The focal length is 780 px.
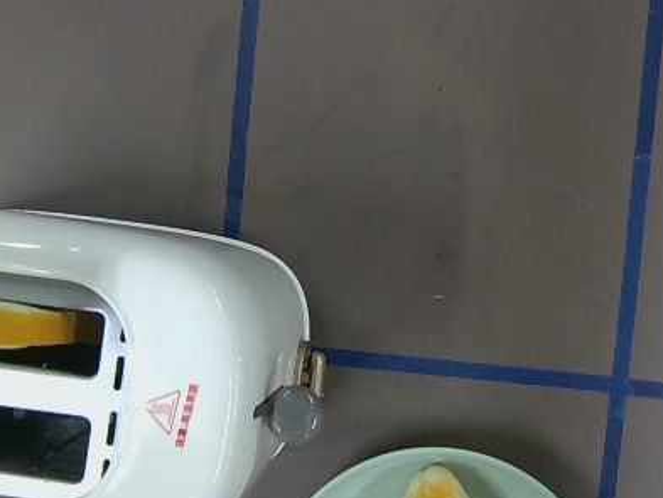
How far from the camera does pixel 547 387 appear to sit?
460 millimetres

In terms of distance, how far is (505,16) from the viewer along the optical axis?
451mm

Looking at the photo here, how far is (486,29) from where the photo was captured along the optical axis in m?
0.453

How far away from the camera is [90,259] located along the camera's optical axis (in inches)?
12.46

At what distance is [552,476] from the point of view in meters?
0.463

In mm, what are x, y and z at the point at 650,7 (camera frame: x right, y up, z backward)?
(185, 141, -443)

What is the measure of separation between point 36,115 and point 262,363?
0.245 meters

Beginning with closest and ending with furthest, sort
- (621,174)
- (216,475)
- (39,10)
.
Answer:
(216,475)
(621,174)
(39,10)

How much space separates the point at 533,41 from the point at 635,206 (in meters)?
0.114

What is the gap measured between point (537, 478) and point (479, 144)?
7.98 inches

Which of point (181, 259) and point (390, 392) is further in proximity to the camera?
point (390, 392)

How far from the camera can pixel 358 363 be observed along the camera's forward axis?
47.1 centimetres

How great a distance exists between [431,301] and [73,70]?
0.253m

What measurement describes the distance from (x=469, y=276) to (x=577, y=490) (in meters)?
0.144

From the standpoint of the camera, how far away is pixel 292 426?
331 mm

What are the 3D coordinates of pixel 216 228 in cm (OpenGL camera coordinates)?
(-6.8, 1.2, -47.5)

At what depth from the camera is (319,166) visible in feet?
1.531

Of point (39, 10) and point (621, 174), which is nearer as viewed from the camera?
point (621, 174)

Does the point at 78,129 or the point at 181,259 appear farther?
the point at 78,129

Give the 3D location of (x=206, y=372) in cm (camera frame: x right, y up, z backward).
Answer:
(-4.8, -4.8, -31.1)

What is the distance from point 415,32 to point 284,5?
0.079 metres

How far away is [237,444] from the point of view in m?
0.314

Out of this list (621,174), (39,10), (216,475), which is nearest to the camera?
(216,475)
